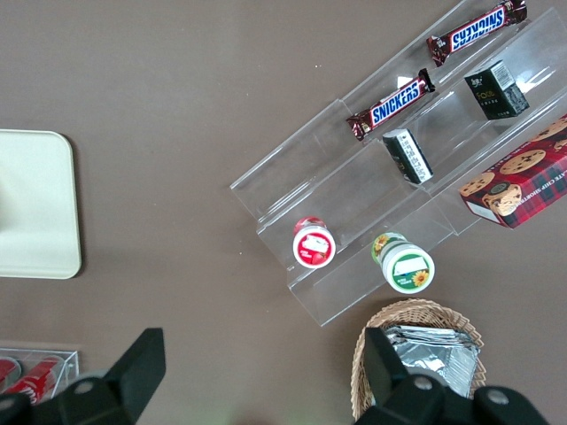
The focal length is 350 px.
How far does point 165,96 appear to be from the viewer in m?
0.556

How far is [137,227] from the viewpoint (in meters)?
0.599

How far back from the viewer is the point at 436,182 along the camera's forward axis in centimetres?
50.6

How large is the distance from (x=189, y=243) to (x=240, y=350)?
0.219 m

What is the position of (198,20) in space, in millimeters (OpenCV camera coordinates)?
(-136, -286, 534)

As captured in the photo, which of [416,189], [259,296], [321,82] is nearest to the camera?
[416,189]

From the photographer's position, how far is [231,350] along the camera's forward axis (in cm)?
64.5

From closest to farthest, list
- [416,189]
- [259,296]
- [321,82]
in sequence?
[416,189], [321,82], [259,296]

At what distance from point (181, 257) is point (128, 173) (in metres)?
0.165

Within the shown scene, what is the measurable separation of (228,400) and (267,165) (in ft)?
1.471

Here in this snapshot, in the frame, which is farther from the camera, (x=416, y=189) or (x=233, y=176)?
(x=233, y=176)

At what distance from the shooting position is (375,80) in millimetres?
552

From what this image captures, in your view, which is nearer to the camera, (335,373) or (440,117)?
(440,117)

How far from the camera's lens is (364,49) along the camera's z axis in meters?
0.546

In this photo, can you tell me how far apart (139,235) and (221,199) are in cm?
15.5

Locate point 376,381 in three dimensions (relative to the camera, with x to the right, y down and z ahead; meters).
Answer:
(0.031, 0.060, 0.125)

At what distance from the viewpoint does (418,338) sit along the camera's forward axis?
0.574m

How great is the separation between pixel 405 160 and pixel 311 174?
178mm

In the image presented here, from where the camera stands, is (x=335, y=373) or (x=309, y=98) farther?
(x=335, y=373)

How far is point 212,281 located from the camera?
61.9 centimetres

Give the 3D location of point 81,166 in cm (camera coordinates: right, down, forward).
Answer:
(-33.8, -7.0, 57.8)

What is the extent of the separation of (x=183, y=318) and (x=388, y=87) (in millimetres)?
525

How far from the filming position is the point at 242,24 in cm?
53.5
